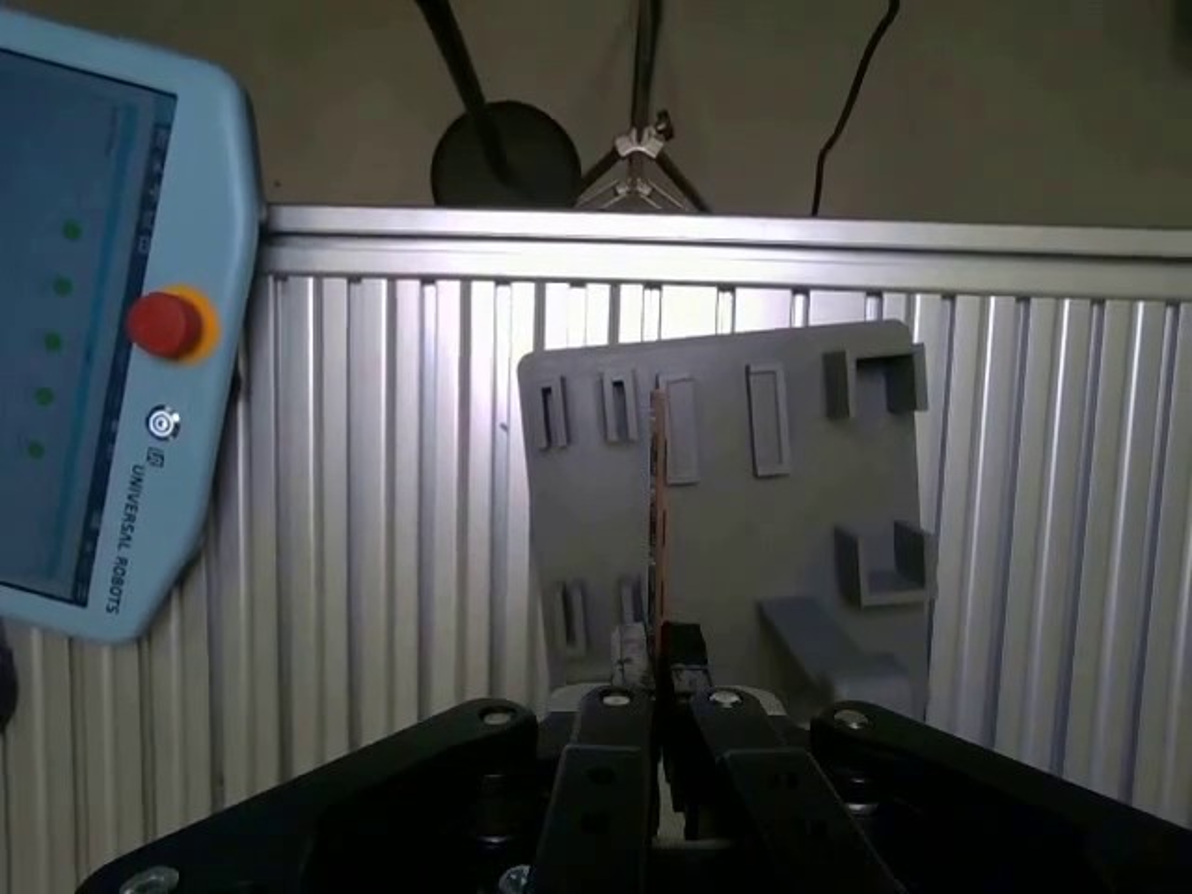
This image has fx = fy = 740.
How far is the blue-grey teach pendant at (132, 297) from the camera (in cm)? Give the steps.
Real size ≈ 29.0 cm
Edge pixels: (132, 43), (132, 637)
Apparent size = 637 - 43 = 594 px
Depth = focal length × real size / apparent size = 740 × 29.0 / 594 = 36.1 cm
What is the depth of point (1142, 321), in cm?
38.9
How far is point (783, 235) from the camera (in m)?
0.39
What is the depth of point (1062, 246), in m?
0.39
